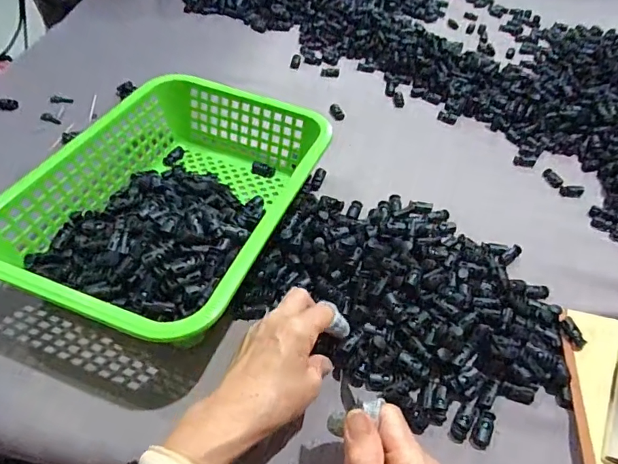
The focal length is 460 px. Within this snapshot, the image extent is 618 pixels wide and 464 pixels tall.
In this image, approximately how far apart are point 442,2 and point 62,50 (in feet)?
2.26

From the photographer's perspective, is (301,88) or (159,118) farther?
(301,88)

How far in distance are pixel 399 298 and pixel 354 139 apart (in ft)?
0.87

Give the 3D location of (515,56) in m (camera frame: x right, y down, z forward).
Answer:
(0.357, -0.305, 0.775)

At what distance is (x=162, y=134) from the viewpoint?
54.9 centimetres

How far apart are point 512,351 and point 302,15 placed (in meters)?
0.66

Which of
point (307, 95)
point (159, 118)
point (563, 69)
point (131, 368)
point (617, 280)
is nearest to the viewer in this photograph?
point (131, 368)

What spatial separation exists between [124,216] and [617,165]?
57.9 cm

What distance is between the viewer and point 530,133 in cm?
61.8

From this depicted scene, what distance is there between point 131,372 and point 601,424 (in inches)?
15.08

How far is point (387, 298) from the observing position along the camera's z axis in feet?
1.34

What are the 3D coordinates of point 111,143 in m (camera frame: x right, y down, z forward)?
(-0.201, -0.090, 0.480)

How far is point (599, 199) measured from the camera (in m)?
0.54

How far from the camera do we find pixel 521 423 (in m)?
0.36

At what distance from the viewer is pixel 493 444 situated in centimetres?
35.7

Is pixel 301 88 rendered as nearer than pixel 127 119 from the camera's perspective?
No

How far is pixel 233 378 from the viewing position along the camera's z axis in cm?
31.6

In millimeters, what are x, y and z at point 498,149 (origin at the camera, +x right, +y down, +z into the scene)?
(254, -110, 599)

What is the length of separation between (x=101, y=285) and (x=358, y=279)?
221 mm

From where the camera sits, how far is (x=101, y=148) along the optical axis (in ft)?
1.55

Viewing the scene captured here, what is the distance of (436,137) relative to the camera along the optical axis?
613mm

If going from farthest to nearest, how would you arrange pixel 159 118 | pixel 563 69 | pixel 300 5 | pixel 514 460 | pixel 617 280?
pixel 300 5, pixel 563 69, pixel 159 118, pixel 617 280, pixel 514 460

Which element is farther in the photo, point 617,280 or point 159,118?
point 159,118
